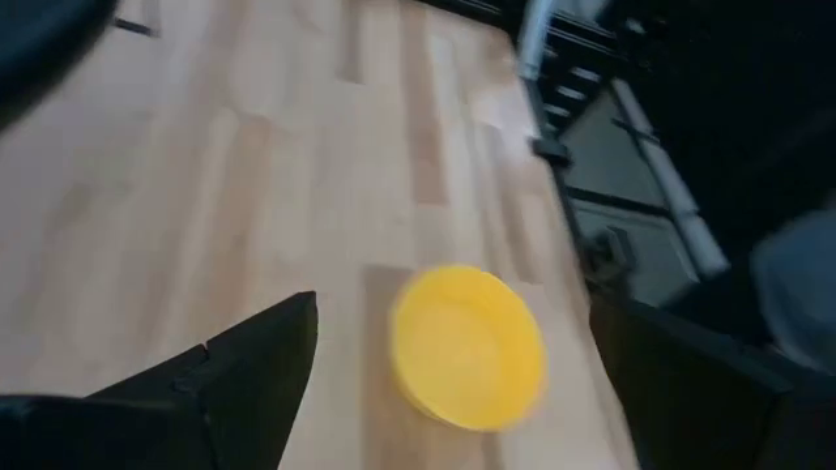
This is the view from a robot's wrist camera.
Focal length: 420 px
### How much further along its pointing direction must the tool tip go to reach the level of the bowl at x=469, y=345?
19.5cm more.

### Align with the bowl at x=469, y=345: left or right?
Going by the photo, right.

